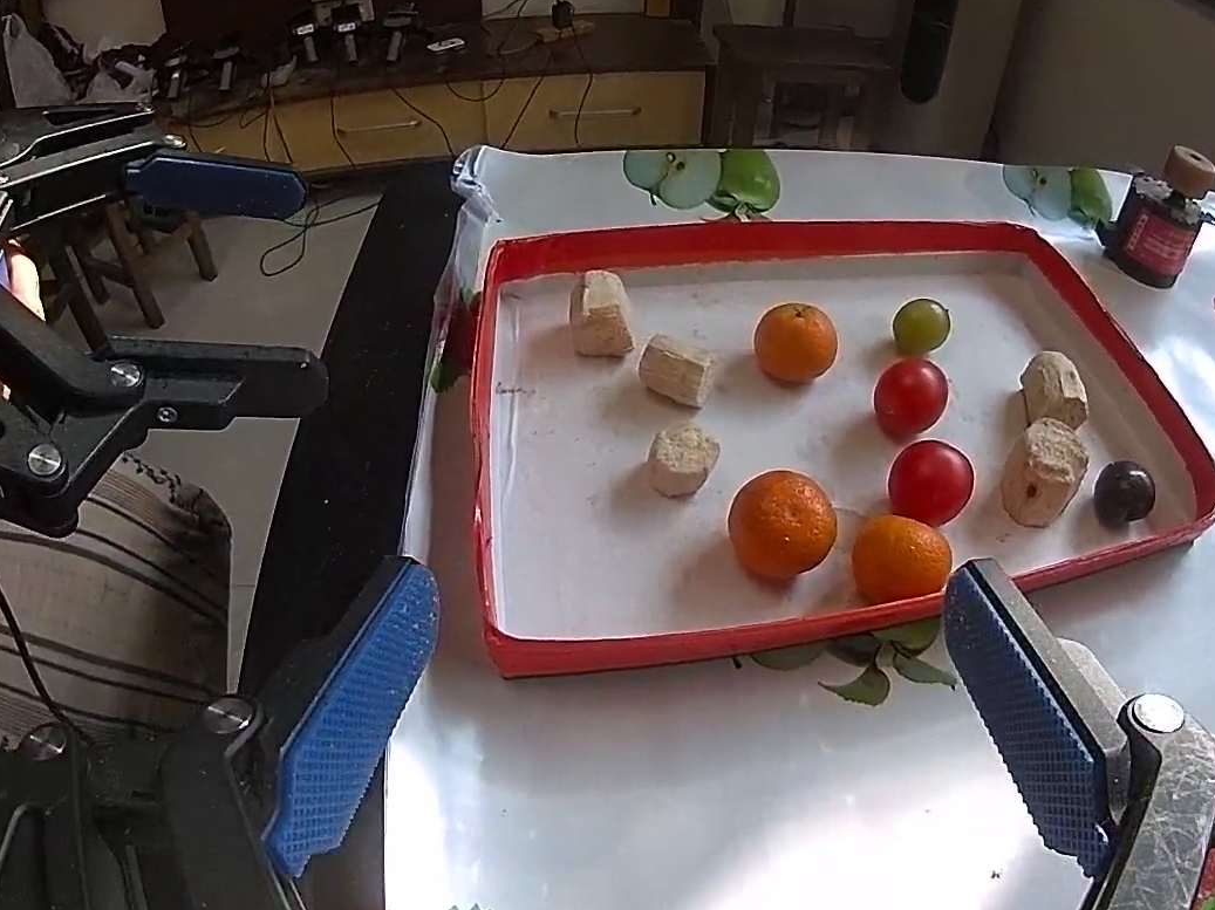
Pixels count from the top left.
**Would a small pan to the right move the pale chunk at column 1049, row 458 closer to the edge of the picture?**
No.

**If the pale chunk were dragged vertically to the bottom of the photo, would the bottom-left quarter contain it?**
No.

